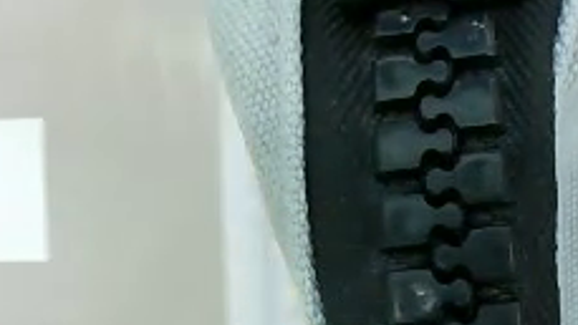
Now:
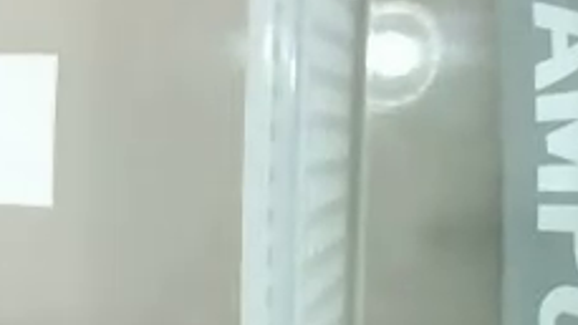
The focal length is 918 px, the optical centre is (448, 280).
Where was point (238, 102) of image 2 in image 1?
[215, 154]
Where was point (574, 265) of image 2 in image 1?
hidden
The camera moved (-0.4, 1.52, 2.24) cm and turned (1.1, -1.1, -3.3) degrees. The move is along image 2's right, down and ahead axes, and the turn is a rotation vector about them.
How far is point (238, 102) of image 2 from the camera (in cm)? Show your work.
Match in image 1: (215, 154)
Lens distortion: too large to triangulate
Depth: about 27.9 cm
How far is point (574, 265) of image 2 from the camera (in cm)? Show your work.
Match in image 1: hidden, so can't triangulate
Depth: about 23.7 cm
